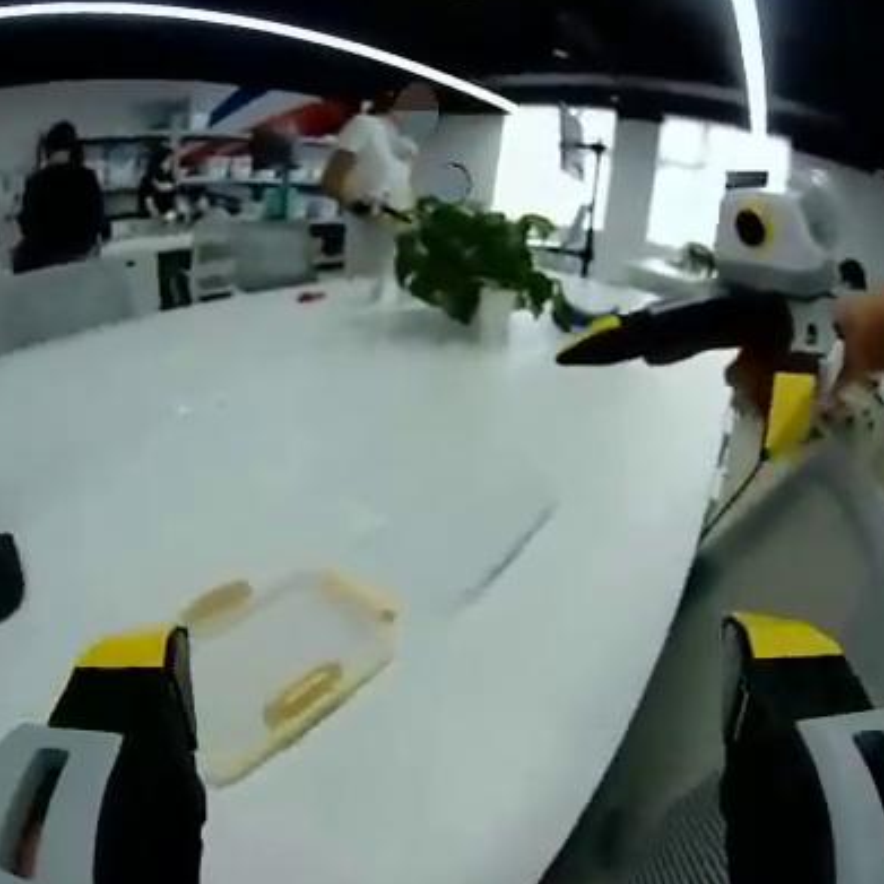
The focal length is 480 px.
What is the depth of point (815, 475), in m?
0.327
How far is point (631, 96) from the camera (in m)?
4.516
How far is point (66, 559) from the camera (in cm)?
29.9
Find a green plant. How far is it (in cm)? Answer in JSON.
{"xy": [460, 252], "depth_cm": 88.6}
